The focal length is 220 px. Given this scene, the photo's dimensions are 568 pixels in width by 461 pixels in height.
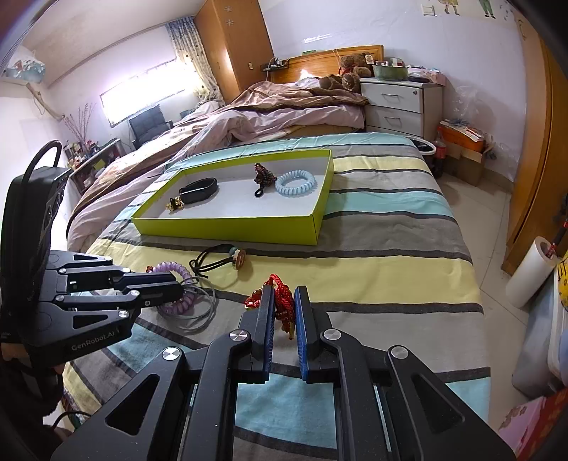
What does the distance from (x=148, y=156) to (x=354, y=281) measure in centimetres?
103.5

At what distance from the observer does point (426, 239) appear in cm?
16.7

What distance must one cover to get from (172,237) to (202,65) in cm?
302.5

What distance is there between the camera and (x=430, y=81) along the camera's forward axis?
0.755m

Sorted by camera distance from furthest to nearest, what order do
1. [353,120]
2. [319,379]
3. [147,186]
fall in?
[353,120] > [147,186] > [319,379]

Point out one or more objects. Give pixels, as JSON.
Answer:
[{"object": "red cord bracelet", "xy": [282, 298]}]

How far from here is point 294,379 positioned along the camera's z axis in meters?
0.116

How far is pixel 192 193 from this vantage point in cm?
30.4

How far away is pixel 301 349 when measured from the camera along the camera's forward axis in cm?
7.8

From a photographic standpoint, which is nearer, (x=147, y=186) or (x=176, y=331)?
(x=176, y=331)

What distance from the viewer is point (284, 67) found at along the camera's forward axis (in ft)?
5.856

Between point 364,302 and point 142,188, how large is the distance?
81.0 centimetres

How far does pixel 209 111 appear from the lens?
7.430 feet

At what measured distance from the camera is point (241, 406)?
4.18 inches

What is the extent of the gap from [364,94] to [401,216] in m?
1.198

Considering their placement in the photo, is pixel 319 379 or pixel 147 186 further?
pixel 147 186

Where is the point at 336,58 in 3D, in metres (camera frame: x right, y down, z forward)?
(0.448, -1.493, 1.313)

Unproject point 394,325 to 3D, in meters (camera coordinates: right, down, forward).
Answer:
(0.076, 0.059, 0.125)
